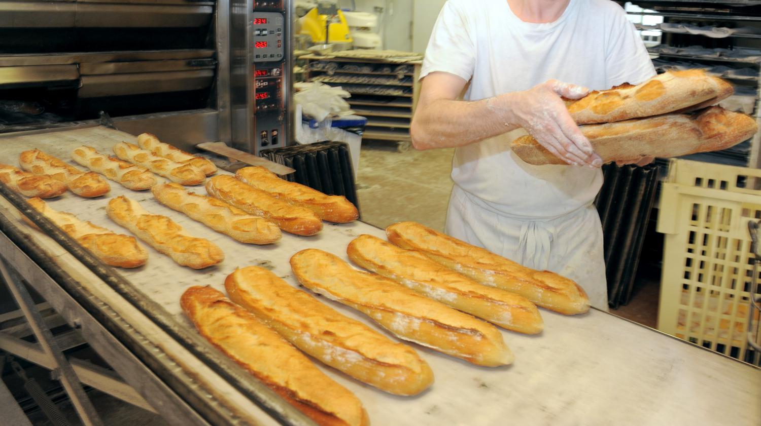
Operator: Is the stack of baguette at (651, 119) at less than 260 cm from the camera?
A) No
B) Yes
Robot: B)
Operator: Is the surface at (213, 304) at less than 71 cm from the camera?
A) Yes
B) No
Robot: B)
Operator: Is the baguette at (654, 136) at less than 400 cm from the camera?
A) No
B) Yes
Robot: B)
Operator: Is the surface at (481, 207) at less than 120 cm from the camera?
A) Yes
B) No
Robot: B)
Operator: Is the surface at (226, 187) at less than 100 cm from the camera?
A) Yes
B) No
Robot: B)
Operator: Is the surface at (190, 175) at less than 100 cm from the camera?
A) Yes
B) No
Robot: B)
